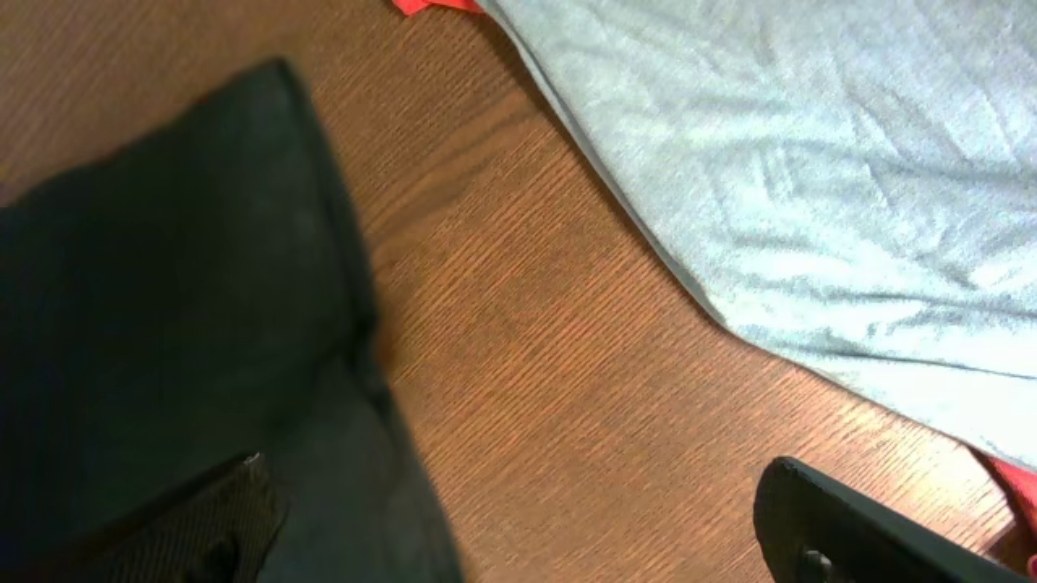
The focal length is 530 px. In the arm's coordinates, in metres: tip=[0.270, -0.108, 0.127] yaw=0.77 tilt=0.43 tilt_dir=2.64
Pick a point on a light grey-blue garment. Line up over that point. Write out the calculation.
Light grey-blue garment: at (804, 130)
Going straight down, the gripper lands at: (556, 362)
Offset right in the image ≈ 0.098 m
Offset up in the image ≈ 0.096 m
Image right, in the arm's axes = (cos(yaw), sin(yaw)) = (cos(0.77), sin(0.77)) = (0.718, 0.696)
Image up, in the arm's axes = (-sin(yaw), cos(yaw)) = (-0.696, 0.718)
Move = offset right · image right + offset up · image up = 0.098 · (0.718, 0.696) + 0.096 · (-0.696, 0.718) = (0.004, 0.137) m
Goal = tip + move = (0.270, -0.108) + (0.004, 0.137) = (0.274, 0.029) m
Length of the move = √(0.004² + 0.137²) = 0.137 m
Lined up to begin with (within 0.02 m)? 0.137 ≥ 0.02, so no
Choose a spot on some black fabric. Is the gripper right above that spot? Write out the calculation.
Black fabric: at (188, 297)
Going straight down, the gripper lands at: (556, 362)
Offset right in the image ≈ -0.177 m
Offset up in the image ≈ 0.027 m
Image right, in the arm's axes = (cos(yaw), sin(yaw)) = (cos(0.77), sin(0.77)) = (0.718, 0.696)
Image up, in the arm's axes = (-sin(yaw), cos(yaw)) = (-0.696, 0.718)
Move = offset right · image right + offset up · image up = -0.177 · (0.718, 0.696) + 0.027 · (-0.696, 0.718) = (-0.146, -0.104) m
Goal = tip + move = (0.270, -0.108) + (-0.146, -0.104) = (0.124, -0.212) m
Length of the move = √((-0.146)² + (-0.104)²) = 0.179 m
Lined up (within 0.02 m)? 0.179 ≥ 0.02, so no
